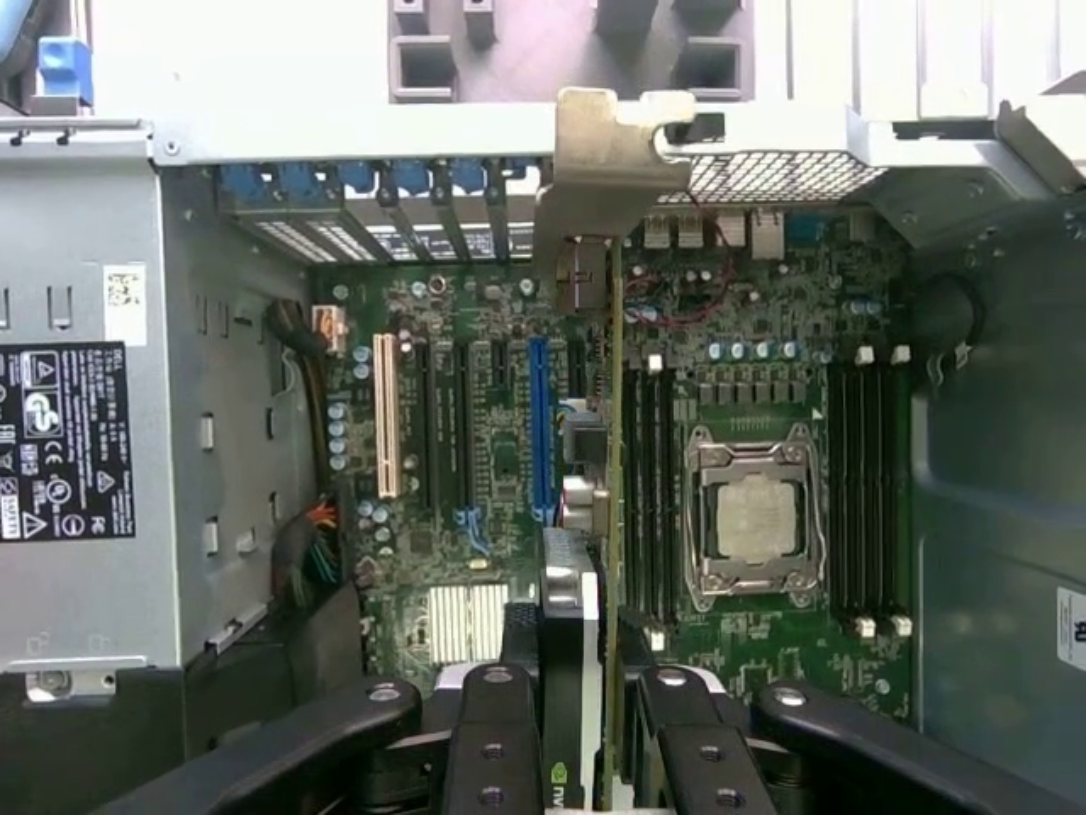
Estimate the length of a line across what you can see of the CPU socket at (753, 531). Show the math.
True span ~ 8.2 cm
Opposite edges: (750, 443), (756, 593)
Span in pixels = sqrt((756 - 750)**2 + (593 - 443)**2) = 150 px
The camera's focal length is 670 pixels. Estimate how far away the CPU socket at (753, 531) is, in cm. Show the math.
Depth = focal length * true span / span in pixels = 670 * 8.2 / 150 = 36.6 cm
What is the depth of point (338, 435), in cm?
35.9
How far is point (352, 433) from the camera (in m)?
0.36
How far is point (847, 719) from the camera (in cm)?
9.3
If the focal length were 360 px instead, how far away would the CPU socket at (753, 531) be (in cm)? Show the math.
Depth = focal length * true span / span in pixels = 360 * 8.2 / 150 = 19.7 cm
